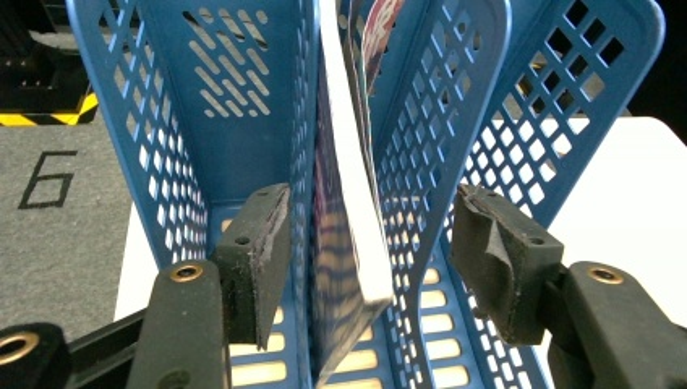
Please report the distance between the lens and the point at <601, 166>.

0.510 metres

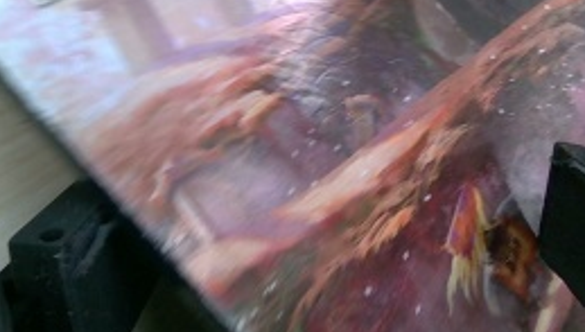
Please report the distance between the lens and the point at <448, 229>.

0.085 metres

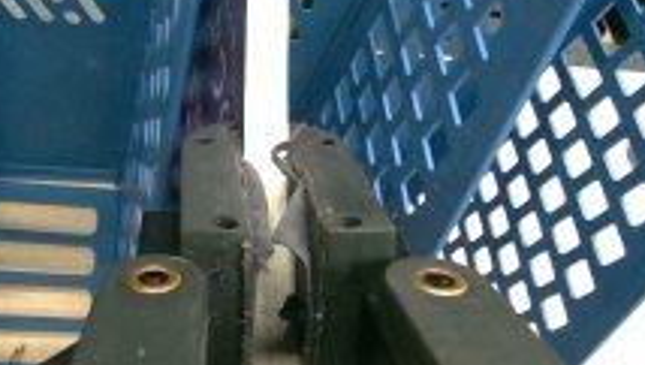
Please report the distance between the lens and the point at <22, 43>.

0.257 metres

